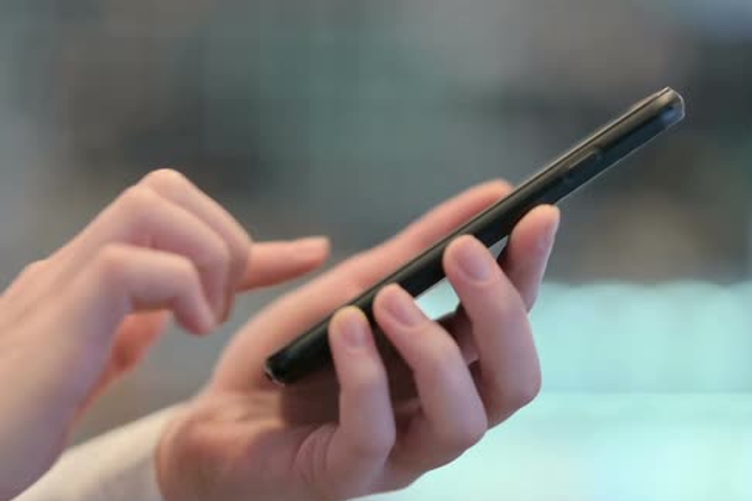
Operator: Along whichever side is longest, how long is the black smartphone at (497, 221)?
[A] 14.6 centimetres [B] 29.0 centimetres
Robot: A
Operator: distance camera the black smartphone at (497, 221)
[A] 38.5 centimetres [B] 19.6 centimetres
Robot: A
